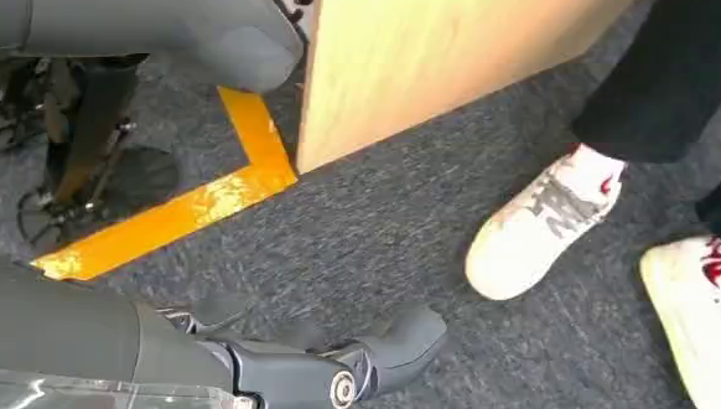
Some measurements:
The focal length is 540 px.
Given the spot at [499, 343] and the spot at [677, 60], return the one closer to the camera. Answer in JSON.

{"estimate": "spot at [677, 60]"}

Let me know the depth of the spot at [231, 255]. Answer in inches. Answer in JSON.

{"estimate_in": 30.7}

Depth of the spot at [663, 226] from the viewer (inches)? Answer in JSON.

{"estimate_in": 37.7}

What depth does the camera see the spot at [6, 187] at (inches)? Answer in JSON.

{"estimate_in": 29.7}

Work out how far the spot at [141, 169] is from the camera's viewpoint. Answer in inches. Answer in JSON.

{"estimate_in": 30.9}

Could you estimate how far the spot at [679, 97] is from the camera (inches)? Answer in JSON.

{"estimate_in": 27.3}

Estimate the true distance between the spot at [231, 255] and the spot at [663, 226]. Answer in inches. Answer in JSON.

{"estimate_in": 28.4}

